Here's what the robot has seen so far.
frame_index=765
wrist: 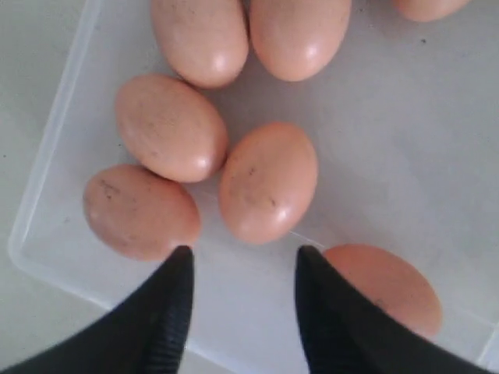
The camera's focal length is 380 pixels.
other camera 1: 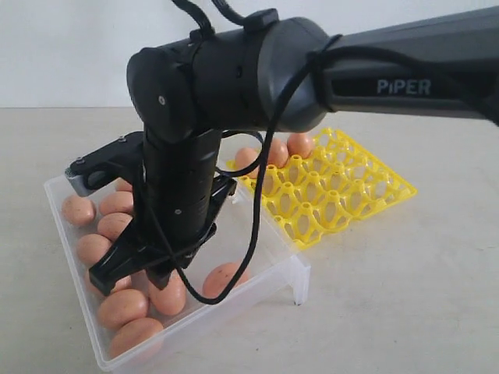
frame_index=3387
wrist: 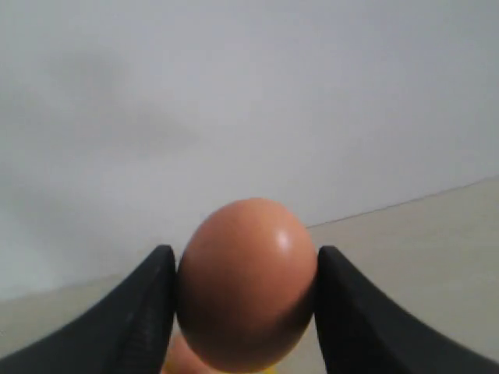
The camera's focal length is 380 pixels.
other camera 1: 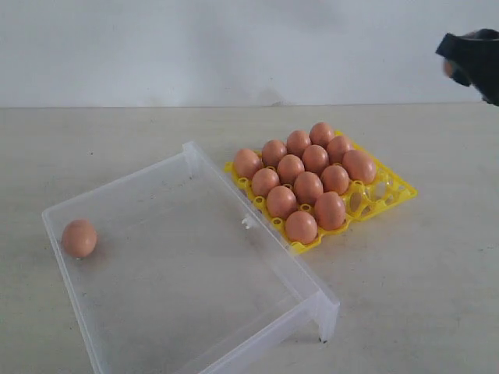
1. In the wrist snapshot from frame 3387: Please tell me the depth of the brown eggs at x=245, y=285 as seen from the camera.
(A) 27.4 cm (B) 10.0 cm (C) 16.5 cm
(B)
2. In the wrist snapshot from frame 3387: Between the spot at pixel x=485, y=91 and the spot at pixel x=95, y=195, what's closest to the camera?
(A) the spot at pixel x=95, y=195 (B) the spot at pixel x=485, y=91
(B)
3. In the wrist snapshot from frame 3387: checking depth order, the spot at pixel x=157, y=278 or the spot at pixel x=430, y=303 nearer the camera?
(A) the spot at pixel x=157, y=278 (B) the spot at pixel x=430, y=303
(A)
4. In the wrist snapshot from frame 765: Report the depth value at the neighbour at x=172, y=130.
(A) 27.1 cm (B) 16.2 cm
(B)
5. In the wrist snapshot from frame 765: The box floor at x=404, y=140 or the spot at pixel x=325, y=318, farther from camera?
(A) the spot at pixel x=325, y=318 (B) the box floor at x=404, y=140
(B)
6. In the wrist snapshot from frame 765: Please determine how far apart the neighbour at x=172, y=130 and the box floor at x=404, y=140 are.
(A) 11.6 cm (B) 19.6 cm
(A)
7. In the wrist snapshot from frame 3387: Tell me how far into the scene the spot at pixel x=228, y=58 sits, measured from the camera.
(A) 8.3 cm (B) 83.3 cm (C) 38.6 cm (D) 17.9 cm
(C)
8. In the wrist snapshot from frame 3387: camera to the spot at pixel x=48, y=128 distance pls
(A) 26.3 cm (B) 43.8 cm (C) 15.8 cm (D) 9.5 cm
(B)
